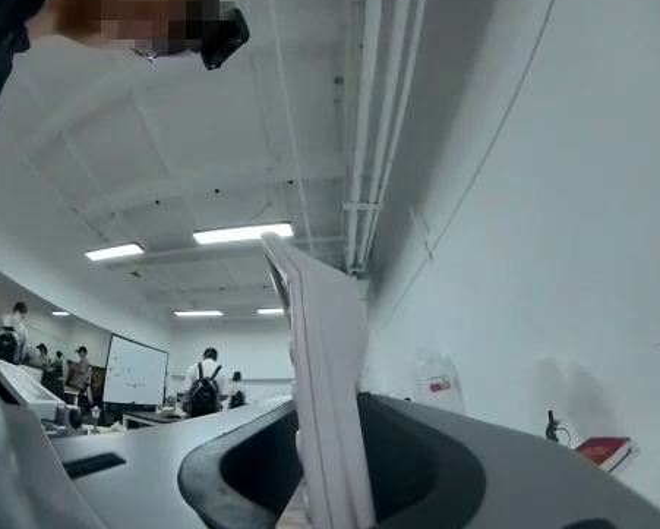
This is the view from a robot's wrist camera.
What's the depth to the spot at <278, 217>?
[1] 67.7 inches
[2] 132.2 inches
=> [2]
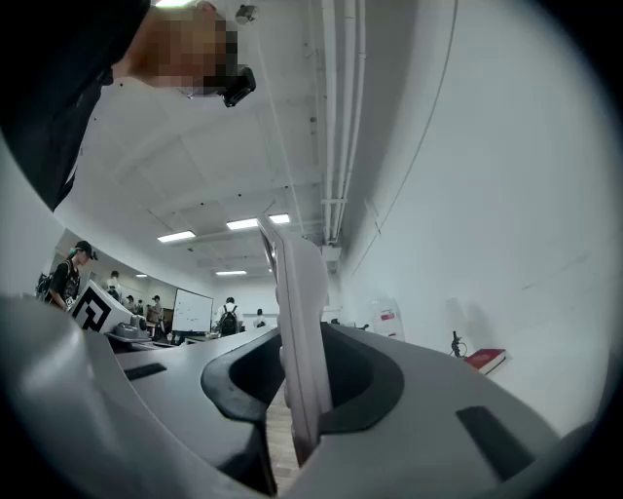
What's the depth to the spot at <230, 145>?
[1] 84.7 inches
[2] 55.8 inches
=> [1]
